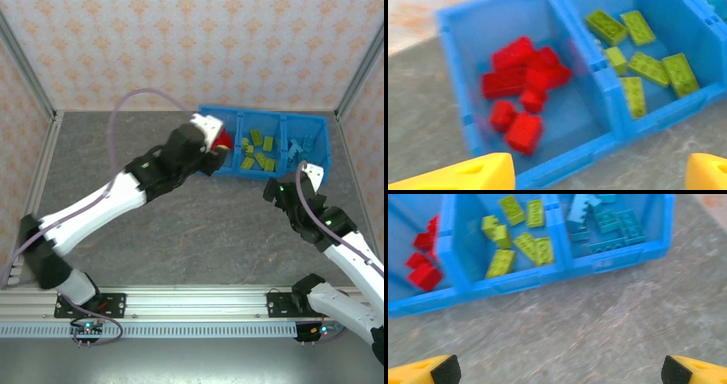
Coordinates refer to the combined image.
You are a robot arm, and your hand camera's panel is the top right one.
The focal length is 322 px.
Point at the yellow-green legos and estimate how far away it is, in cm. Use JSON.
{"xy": [648, 67], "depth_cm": 46.5}
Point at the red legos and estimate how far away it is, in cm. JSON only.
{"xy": [522, 86], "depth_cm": 43.9}
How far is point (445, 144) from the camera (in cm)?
41.5
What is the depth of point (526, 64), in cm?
46.6
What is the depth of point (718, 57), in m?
0.388
